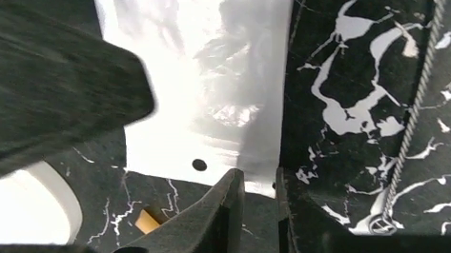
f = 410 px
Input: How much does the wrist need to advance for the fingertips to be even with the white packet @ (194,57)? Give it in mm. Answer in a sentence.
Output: Depth-wise, along the approach, the white packet @ (194,57) lies in front of the fingers by 19 millimetres.
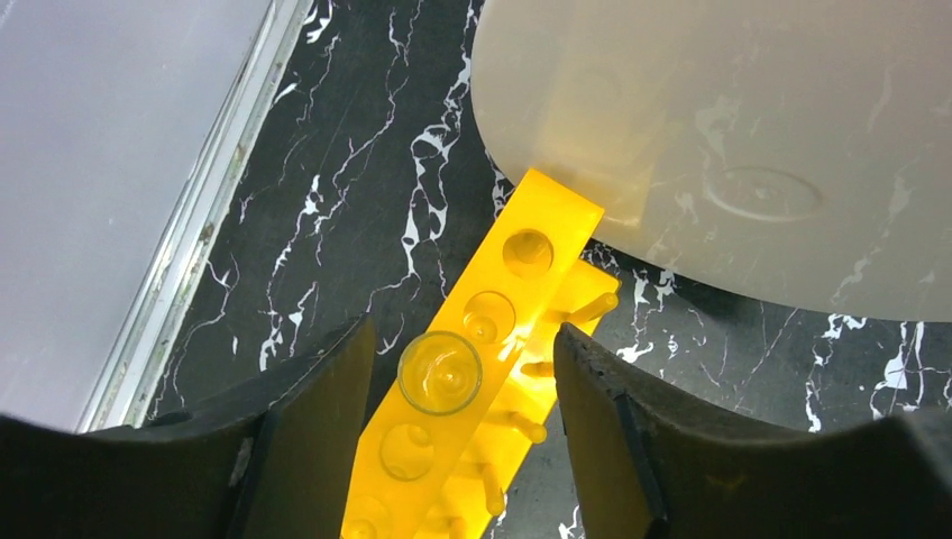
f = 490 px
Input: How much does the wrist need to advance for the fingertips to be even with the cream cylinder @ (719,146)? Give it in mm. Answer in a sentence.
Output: Depth-wise, along the approach, the cream cylinder @ (719,146) lies in front of the fingers by 48 millimetres.
